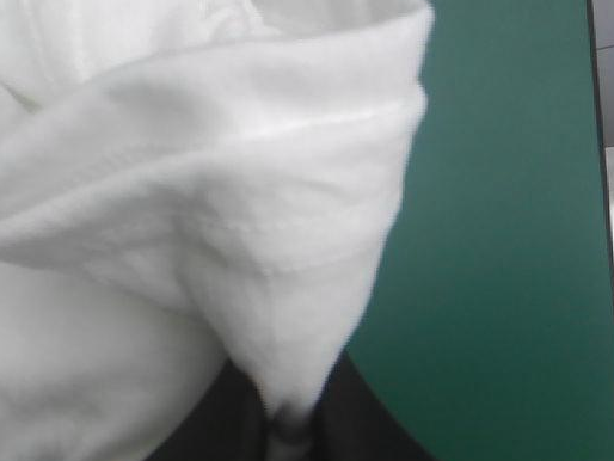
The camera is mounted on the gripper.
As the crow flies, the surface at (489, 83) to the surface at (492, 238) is 5.3 cm.
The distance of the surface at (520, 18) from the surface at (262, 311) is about 15.4 cm.
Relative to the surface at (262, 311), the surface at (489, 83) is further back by 10.1 cm.
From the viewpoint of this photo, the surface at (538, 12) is 20.4 cm away.
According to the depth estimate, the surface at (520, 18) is 20.2 cm from the camera.
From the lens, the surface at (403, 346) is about 20.8 cm away.
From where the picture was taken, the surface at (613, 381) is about 23.0 cm away.
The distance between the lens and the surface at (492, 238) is 21.1 cm.
